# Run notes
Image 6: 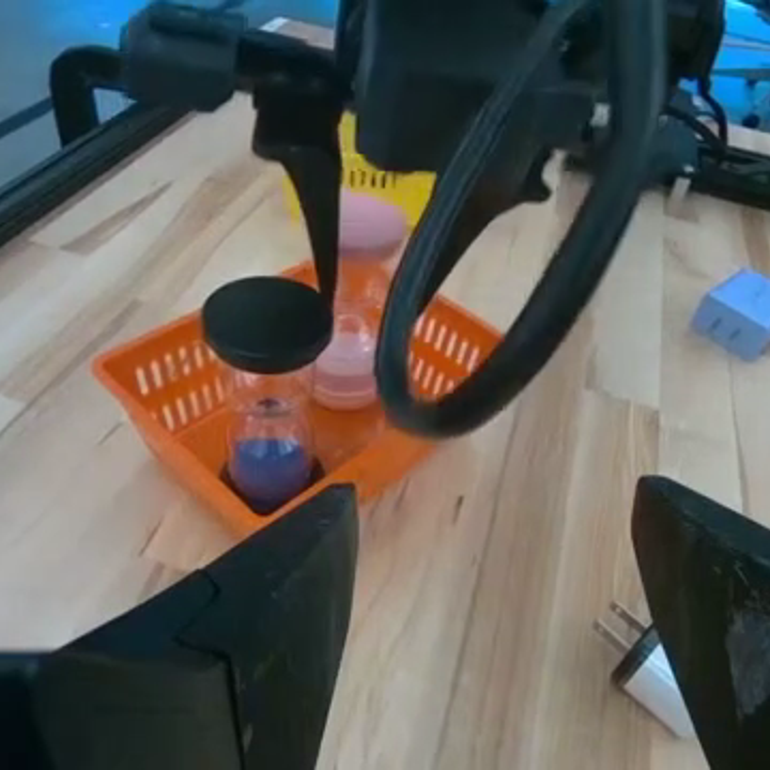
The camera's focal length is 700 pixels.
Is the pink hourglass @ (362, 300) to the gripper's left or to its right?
left
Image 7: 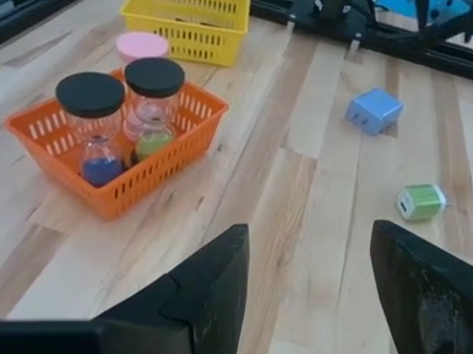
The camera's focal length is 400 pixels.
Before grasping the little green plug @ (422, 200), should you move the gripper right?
Yes.
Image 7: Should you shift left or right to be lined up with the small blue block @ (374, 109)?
right
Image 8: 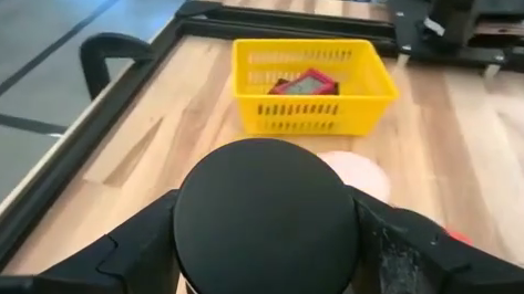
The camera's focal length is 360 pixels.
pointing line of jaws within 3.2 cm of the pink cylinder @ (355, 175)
No.
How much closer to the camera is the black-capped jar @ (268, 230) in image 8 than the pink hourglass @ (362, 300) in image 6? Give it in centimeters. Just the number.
24.3
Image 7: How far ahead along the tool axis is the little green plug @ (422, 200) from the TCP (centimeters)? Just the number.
24.8
